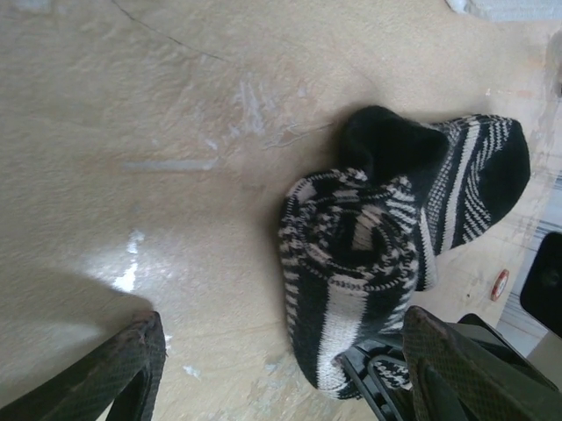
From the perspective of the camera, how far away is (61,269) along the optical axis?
76 millimetres

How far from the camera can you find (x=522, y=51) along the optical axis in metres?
0.217

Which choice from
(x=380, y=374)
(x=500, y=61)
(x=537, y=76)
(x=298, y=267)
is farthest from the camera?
(x=537, y=76)

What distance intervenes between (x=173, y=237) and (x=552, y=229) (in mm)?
561

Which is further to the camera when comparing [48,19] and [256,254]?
[256,254]

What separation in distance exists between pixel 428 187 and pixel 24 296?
0.389ft

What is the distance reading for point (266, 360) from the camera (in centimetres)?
14.0

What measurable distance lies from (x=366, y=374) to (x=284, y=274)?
0.058 m

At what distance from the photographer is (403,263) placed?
99 mm

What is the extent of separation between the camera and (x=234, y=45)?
87 millimetres

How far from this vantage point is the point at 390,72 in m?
0.133

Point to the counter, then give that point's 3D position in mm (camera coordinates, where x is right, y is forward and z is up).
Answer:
[132,132], at (-33, 77, 17)

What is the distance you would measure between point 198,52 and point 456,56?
0.138m

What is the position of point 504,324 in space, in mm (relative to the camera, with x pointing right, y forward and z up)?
(350, 522, -179)

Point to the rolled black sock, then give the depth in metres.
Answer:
[360,254], 0.104 metres

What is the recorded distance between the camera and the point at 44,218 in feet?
0.233

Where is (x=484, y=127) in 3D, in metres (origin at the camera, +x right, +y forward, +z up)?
(0.105, 0.173, 0.041)

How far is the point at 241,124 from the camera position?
0.096 m
